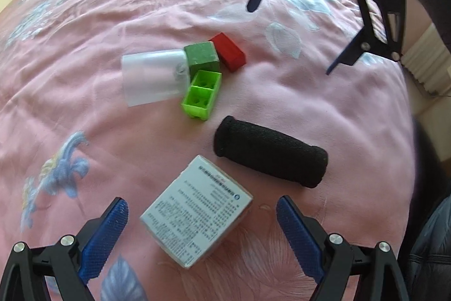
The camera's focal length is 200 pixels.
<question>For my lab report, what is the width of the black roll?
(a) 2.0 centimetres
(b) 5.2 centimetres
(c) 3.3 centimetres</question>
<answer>c</answer>
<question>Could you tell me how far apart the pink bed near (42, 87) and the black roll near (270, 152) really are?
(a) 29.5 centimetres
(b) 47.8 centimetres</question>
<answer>a</answer>
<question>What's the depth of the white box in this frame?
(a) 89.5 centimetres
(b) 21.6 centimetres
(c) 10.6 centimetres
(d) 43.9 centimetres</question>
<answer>c</answer>
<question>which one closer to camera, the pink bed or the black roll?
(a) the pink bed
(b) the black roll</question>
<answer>b</answer>
